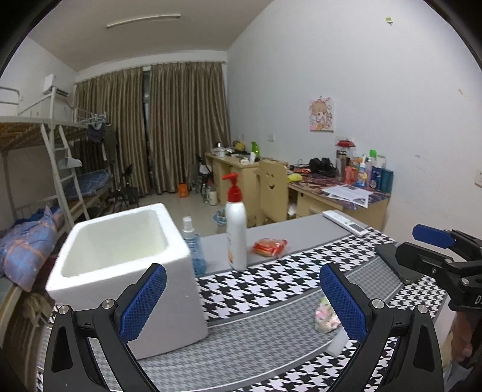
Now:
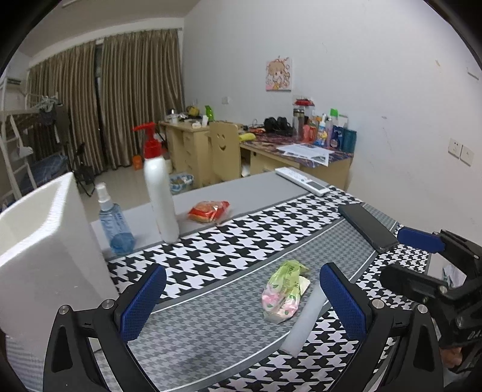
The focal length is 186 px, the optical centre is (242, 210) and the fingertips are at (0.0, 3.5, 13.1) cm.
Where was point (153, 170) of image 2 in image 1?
[235, 212]
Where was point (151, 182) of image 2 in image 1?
[234, 221]
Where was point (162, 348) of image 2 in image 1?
[234, 349]
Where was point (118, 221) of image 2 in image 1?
[195, 248]
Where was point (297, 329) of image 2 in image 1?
[338, 337]
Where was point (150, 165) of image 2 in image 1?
[233, 208]
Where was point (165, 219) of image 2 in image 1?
[239, 252]
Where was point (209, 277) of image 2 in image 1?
[273, 299]
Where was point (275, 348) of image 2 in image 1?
[321, 351]
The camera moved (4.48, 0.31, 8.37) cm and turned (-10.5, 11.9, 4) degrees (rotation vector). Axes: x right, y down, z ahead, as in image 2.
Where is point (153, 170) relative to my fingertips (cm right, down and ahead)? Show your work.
Same point in image 1: (235, 212)
Lens distortion: too large to triangulate
Estimated depth ≈ 23.8 cm
Right of the camera ≈ -12.7 cm
Down from the camera ≈ -5.6 cm
Offset = (right, down, depth) - fingertips = (-12.7, -5.6, 23.8) - (0.0, 3.5, 13.1) = (-12.7, -9.1, 10.7) cm
Between the fingers? no
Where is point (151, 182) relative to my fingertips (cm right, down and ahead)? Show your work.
Same point in image 1: (234, 221)
Lens distortion: too large to triangulate
Estimated depth ≈ 24.2 cm
Right of the camera ≈ -13.0 cm
Down from the camera ≈ -4.0 cm
Offset = (right, down, depth) - fingertips = (-13.0, -4.0, 24.2) - (0.0, 3.5, 13.1) = (-13.0, -7.5, 11.1) cm
Between the fingers? no
